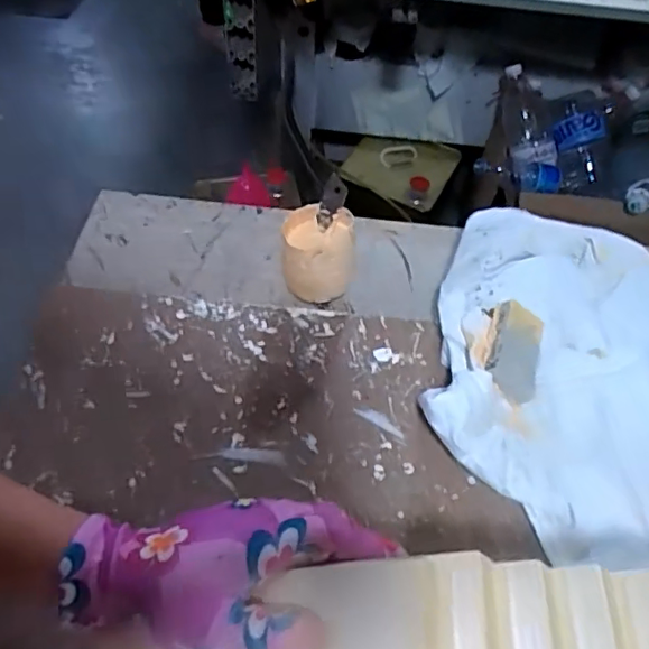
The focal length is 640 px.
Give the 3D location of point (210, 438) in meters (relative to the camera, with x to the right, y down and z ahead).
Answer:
(-0.081, 0.079, 0.461)

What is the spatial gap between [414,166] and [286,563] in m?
1.375

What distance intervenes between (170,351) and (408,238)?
0.239 m

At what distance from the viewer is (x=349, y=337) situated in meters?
0.516

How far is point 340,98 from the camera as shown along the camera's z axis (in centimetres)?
149.1

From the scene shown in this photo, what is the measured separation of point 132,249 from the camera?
22.11 inches

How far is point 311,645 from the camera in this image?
0.297m

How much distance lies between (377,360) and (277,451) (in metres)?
0.106

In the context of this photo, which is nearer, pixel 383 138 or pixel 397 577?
pixel 397 577

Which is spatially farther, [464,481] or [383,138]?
[383,138]

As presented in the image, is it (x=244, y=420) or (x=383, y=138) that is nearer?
(x=244, y=420)

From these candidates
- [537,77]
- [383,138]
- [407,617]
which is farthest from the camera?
[383,138]

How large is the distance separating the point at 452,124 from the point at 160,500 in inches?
51.44

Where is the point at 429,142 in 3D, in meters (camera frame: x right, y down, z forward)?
(0.267, -0.461, 1.571)

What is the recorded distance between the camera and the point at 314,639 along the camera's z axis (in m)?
0.296

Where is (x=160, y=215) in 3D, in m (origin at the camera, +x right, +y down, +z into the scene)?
(-0.153, -0.102, 0.584)

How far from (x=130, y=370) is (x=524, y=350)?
292 mm

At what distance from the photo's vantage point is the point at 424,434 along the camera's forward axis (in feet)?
1.553

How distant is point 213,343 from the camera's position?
50.6cm

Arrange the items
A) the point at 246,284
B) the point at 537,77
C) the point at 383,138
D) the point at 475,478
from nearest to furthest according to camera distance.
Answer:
the point at 475,478, the point at 246,284, the point at 537,77, the point at 383,138

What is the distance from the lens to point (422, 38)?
1310 millimetres

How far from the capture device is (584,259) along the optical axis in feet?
1.812

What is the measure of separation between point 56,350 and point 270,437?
0.582 feet
